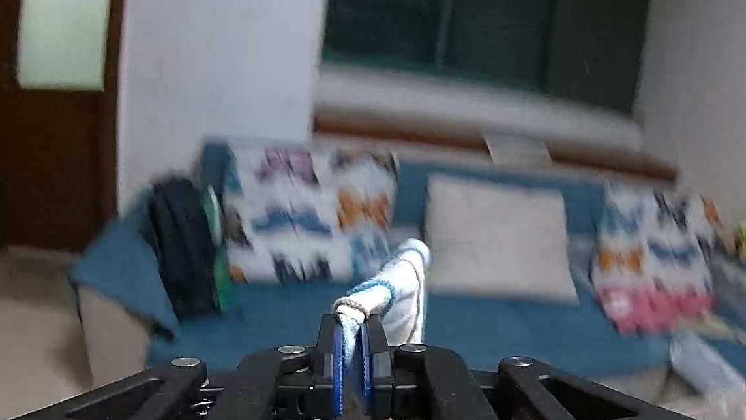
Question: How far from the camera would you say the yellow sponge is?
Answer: Not in view.

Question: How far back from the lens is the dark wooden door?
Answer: 188 cm.

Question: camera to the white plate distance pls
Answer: No white plate in view.

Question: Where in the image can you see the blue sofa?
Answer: [482, 328]

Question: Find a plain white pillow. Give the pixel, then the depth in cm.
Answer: [498, 237], 173 cm

